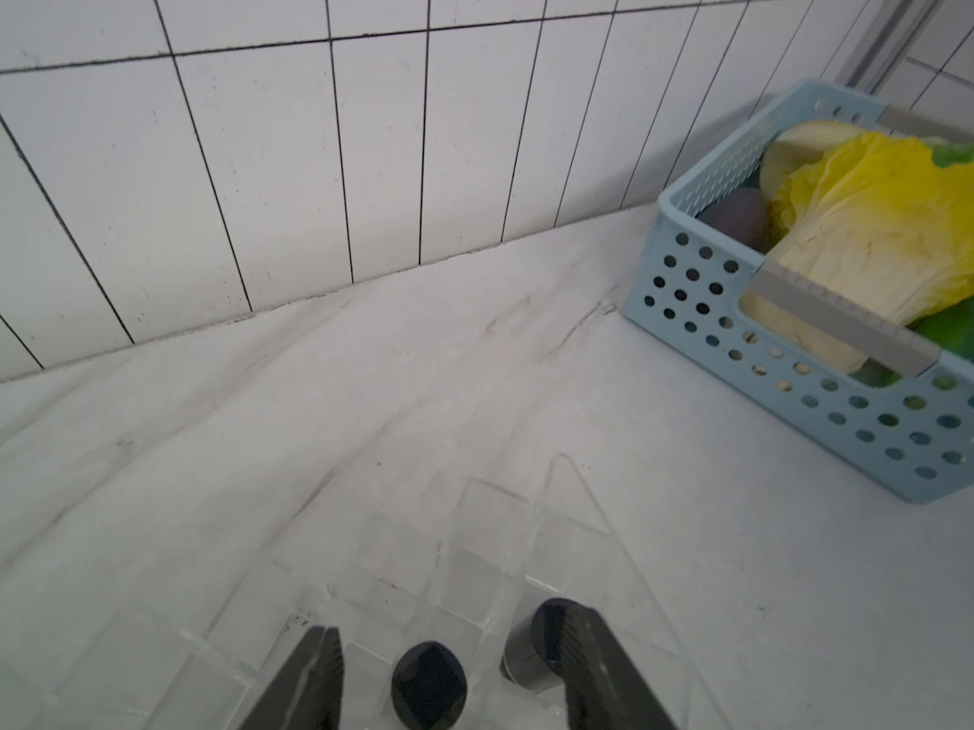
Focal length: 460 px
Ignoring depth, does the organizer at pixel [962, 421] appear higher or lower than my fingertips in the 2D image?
higher
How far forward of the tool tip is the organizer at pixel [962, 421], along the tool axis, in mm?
around 114 mm
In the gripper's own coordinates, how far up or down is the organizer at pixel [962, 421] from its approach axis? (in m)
0.021 m down
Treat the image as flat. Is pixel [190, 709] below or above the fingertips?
below
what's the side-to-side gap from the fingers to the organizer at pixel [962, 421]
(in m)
0.241 m right
